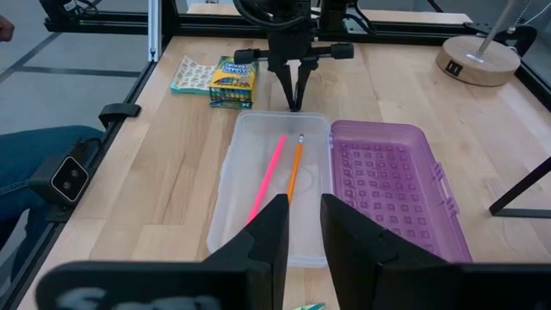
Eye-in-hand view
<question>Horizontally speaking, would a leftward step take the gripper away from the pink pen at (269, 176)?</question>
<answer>No.</answer>
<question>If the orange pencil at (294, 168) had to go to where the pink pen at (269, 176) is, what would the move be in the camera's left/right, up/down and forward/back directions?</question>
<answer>Left 1.4 inches, down 0.4 inches, back 0.3 inches.</answer>
